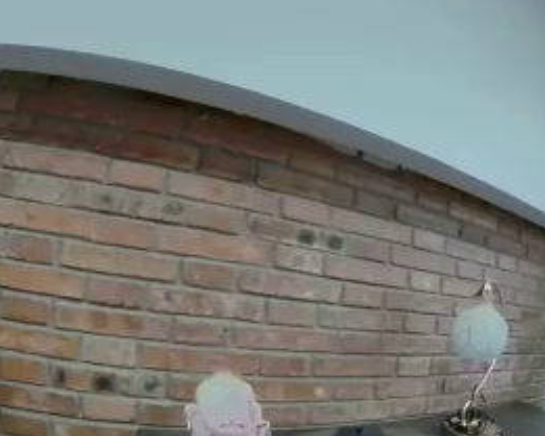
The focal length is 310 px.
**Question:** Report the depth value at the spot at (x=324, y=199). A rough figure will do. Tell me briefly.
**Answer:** About 736 mm from the camera.

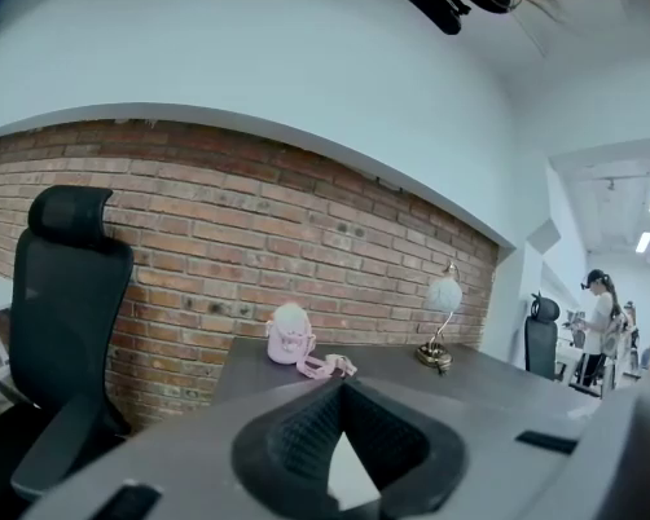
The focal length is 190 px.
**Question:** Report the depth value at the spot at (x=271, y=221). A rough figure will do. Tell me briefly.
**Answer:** About 643 mm from the camera.

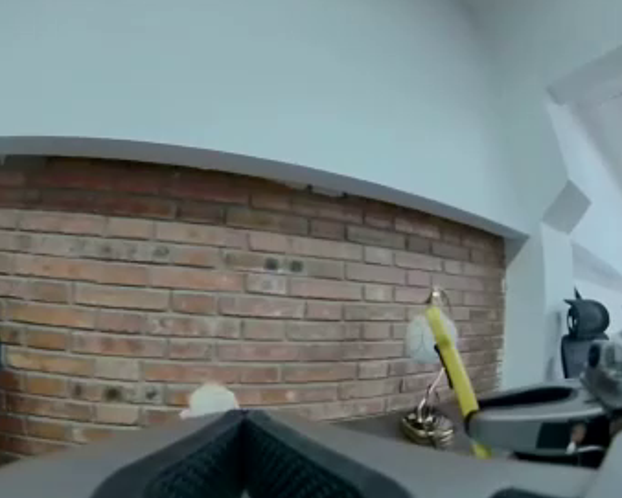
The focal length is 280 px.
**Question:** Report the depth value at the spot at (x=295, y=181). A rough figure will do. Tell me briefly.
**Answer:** About 737 mm from the camera.

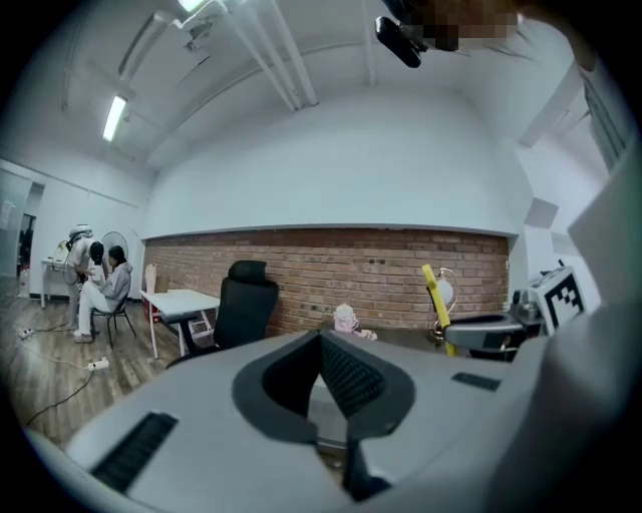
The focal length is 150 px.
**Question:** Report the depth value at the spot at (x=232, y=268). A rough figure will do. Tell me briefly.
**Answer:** About 1077 mm from the camera.

